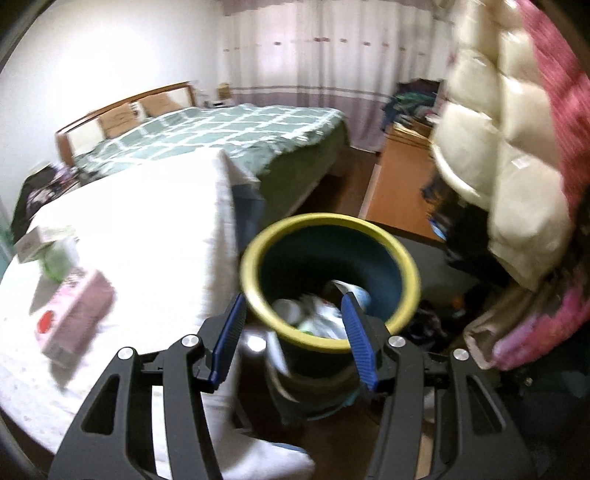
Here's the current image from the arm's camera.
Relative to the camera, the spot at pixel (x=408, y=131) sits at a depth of 4.6 feet.
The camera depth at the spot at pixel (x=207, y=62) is 8.0 feet.
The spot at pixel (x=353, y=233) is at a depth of 1.2 feet.
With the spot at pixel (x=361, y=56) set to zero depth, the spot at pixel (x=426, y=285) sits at -4.3 feet.
